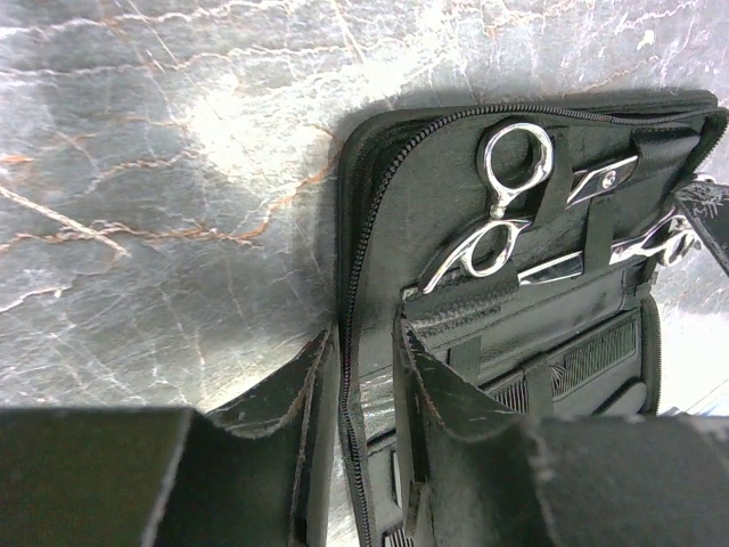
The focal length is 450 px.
Q: Distance of the spot at (436,327) from camera < 10 cm?
(1) No
(2) Yes
A: (1) No
Q: Distance of the spot at (56,166) from camera < 15 cm?
(1) No
(2) Yes
A: (2) Yes
Q: Distance of the spot at (594,370) from camera < 10 cm?
(1) No
(2) Yes
A: (1) No
Q: Distance of the spot at (498,160) from camera < 32 cm?
(1) Yes
(2) No
A: (1) Yes
Q: Distance of the spot at (685,140) from camera < 40 cm?
(1) No
(2) Yes
A: (2) Yes
